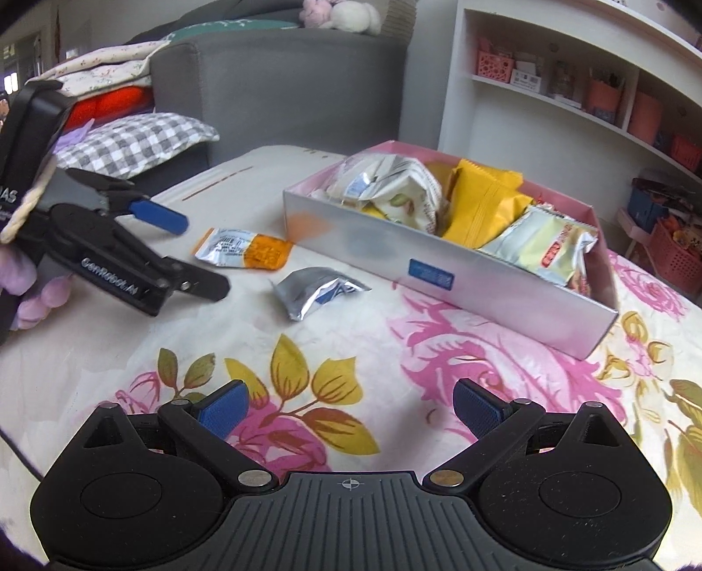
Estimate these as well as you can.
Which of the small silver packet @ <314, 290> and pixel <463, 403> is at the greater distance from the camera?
small silver packet @ <314, 290>
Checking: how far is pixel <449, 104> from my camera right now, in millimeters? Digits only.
668
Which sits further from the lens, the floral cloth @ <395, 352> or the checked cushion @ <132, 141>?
checked cushion
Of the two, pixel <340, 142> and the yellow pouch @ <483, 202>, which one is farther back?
pixel <340, 142>
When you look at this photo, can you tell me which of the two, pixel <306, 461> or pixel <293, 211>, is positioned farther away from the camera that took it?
pixel <293, 211>
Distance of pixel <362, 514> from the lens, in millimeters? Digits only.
48
